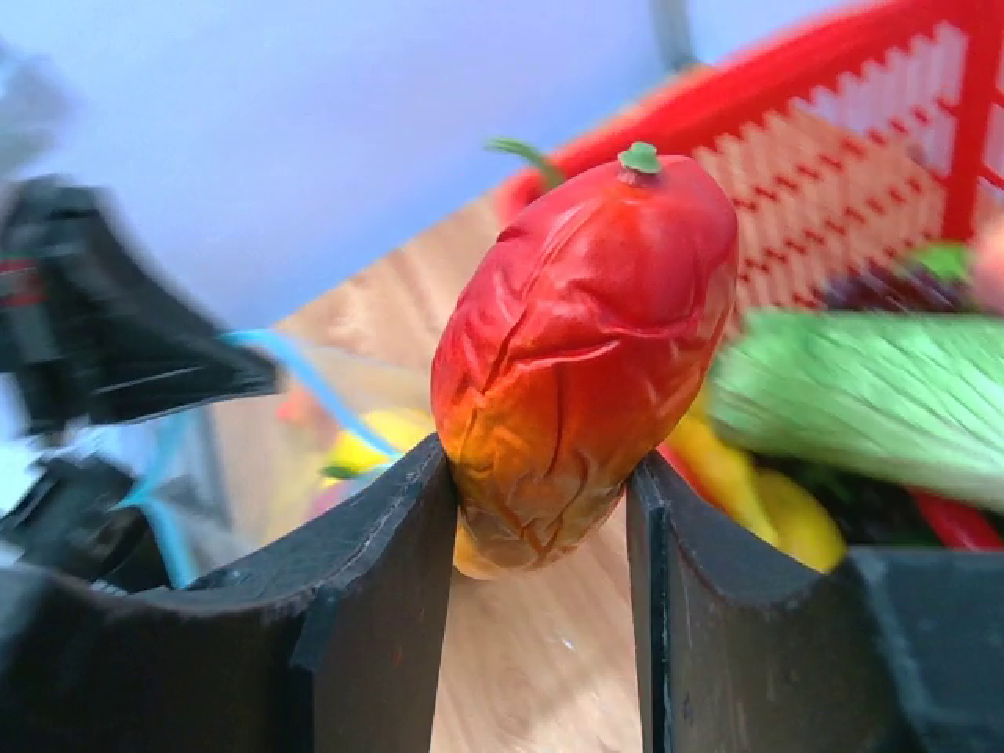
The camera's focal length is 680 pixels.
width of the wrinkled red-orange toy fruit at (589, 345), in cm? About 4.3 centimetres.
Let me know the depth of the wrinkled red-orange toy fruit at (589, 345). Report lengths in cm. Maybe 10.3 centimetres.
